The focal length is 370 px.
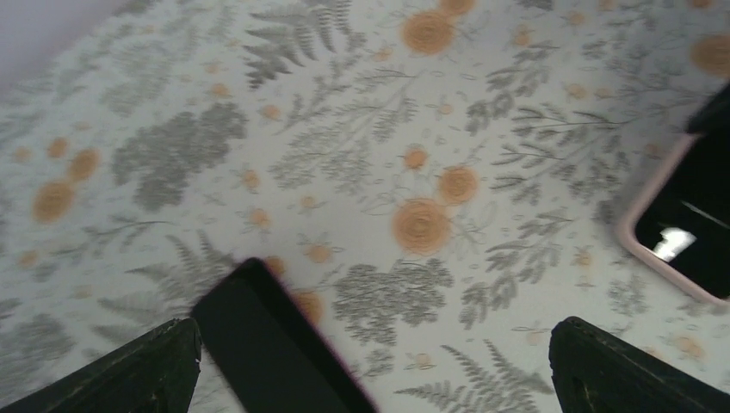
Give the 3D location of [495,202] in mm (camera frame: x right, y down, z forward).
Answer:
(93, -2, 270)

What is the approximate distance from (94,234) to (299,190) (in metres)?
0.182

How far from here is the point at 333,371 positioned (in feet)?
0.807

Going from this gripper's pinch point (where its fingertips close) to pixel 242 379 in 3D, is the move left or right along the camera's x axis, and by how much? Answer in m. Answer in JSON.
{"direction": "left", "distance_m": 0.087}

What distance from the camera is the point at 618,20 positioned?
0.297m

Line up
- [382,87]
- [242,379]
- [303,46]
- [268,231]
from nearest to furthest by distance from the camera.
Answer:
[242,379]
[268,231]
[382,87]
[303,46]

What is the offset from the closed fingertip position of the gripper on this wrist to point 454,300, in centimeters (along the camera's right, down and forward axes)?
(5.8, 3.0, 15.9)

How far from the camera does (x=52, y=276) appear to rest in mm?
306

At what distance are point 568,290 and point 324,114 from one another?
0.225 metres

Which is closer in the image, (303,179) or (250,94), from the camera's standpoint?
(303,179)

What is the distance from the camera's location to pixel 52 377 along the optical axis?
0.920 ft

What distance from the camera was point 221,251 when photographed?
11.42 inches

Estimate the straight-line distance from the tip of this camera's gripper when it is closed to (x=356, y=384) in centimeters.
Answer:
17.3

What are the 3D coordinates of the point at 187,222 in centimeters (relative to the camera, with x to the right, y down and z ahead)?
(-14.6, 1.4, 30.2)

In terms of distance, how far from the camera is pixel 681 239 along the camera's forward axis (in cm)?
23.3

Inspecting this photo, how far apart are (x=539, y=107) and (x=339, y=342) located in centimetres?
23.0

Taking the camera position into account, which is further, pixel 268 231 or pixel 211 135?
pixel 211 135

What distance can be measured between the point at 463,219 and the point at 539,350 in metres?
0.098

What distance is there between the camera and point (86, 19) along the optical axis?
0.385 metres

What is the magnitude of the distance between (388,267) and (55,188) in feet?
1.015

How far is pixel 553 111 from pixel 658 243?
0.116 metres

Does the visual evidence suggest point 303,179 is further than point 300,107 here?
No

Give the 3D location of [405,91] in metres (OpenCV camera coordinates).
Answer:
(0.032, -0.094, 0.308)

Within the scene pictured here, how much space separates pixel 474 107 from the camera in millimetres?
294

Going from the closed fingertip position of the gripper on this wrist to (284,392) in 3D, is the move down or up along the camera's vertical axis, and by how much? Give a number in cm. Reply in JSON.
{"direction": "down", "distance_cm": 9.0}

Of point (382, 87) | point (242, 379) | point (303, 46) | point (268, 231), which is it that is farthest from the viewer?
point (303, 46)

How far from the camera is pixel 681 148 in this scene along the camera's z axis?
248mm
